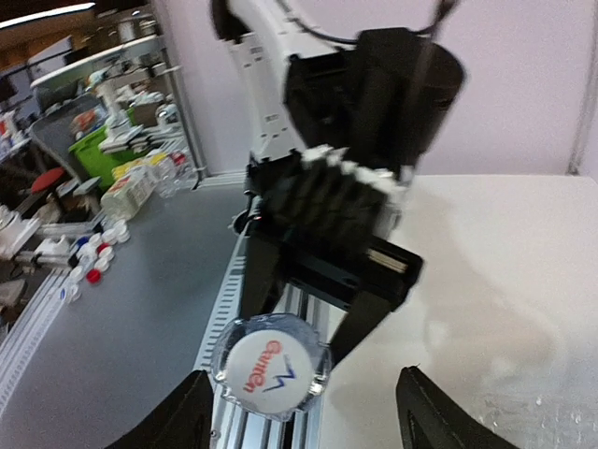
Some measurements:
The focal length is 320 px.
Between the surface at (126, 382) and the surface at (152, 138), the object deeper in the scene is the surface at (152, 138).
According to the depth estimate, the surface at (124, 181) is seventy centimetres from the camera.
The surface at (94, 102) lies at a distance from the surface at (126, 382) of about one hundred seventy-two centimetres.
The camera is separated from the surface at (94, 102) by one hundred forty-eight centimetres.
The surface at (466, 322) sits thirty-eight centimetres from the camera.
